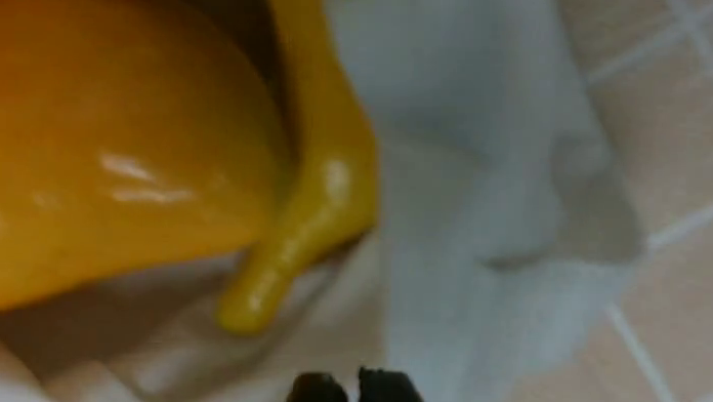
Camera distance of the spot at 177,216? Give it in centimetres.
About 16.8cm.
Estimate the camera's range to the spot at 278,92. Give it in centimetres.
Roughly 18.6cm.
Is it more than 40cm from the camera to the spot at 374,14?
No
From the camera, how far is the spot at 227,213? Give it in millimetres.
Around 170mm.
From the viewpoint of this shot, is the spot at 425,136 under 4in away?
No
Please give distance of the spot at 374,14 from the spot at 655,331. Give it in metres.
They're about 0.097m apart.
